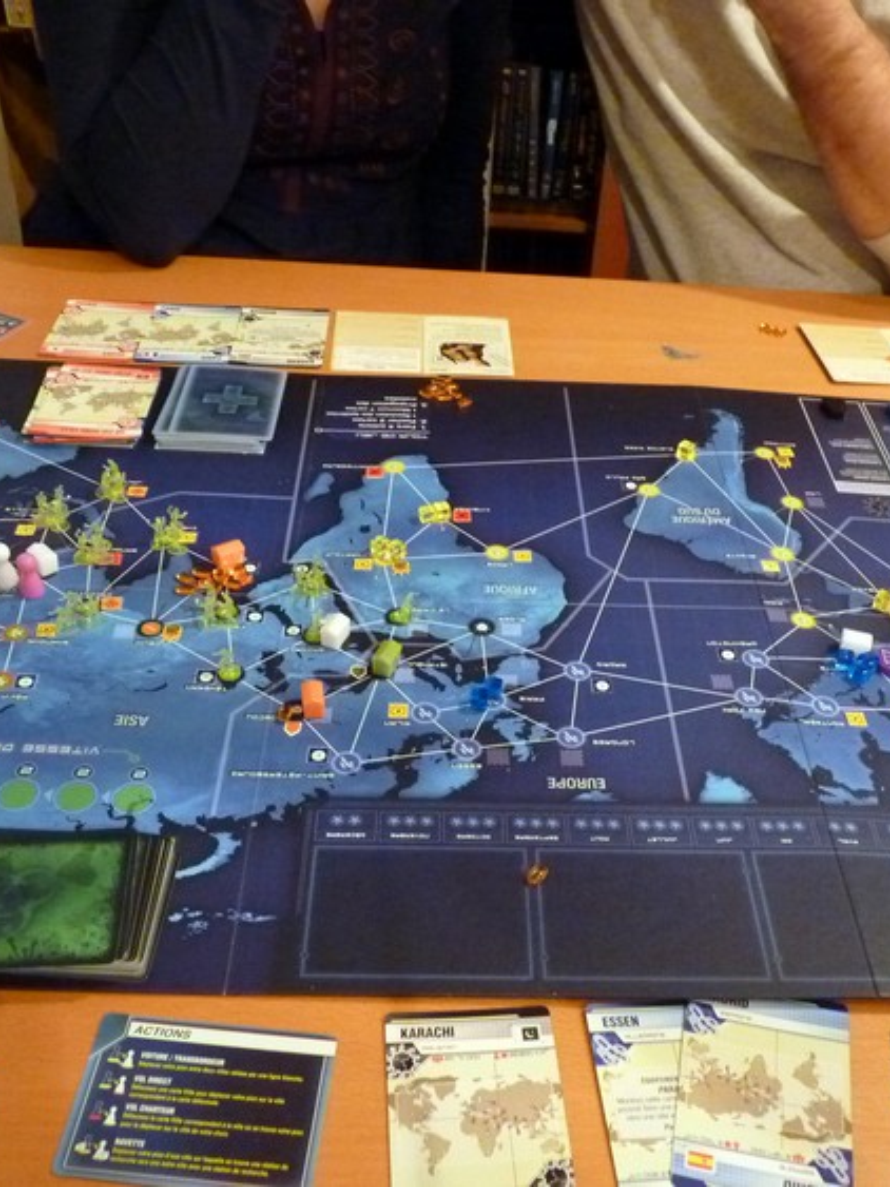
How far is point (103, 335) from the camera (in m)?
0.88
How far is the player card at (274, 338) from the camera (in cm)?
89.0
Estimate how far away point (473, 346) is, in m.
0.89
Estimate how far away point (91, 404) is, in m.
0.79
